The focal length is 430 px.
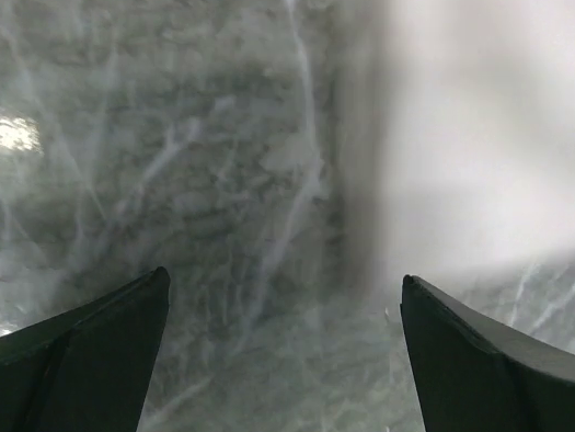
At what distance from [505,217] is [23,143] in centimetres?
21.2

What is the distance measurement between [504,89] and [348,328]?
13.5cm

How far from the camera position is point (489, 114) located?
202mm

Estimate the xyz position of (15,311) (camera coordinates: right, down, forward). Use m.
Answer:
(-0.087, 0.031, 0.138)

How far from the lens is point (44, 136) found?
0.440ft

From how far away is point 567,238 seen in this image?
242 millimetres

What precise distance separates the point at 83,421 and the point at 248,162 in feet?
0.322

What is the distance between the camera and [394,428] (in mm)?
211

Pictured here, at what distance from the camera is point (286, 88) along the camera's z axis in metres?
0.162

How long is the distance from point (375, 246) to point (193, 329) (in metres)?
0.085

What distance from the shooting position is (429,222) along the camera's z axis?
0.651 ft

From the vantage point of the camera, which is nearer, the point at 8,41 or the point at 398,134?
the point at 8,41

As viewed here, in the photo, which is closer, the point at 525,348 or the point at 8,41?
the point at 525,348

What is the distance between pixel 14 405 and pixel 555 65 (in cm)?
25.6

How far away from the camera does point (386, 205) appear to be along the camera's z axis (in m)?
0.188

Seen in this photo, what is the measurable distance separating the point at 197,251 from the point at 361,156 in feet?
0.254

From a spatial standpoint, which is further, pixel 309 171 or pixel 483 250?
pixel 483 250

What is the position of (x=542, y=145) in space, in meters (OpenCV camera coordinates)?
(0.133, -0.037, 0.220)

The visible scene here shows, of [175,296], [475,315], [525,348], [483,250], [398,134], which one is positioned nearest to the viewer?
[525,348]

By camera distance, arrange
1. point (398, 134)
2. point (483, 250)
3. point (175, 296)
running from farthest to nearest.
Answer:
1. point (483, 250)
2. point (398, 134)
3. point (175, 296)

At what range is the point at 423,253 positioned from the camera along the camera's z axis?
200mm

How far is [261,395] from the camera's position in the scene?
7.00 inches

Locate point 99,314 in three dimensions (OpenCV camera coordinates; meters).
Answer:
(-0.045, 0.024, 0.104)
